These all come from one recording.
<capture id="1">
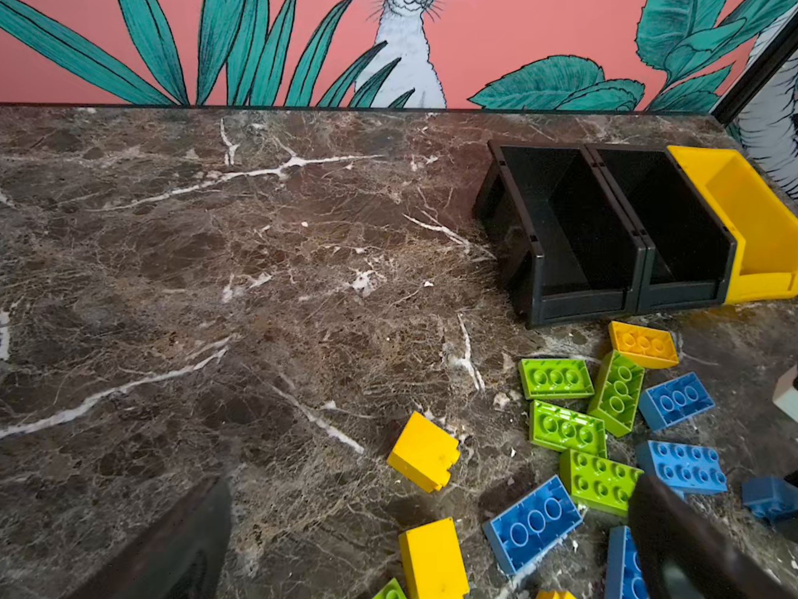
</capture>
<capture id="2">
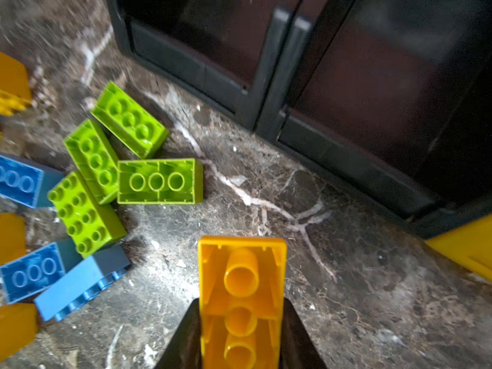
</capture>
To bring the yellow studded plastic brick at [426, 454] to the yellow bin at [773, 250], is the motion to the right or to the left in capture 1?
Right.
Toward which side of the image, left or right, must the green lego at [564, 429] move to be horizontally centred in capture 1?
Left.
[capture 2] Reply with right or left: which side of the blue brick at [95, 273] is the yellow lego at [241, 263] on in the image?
Right.
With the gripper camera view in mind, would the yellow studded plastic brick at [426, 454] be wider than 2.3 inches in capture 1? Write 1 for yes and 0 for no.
0
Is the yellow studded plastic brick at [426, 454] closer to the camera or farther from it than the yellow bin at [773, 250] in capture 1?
Closer.
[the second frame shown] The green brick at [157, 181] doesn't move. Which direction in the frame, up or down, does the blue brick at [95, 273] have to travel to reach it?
Up.
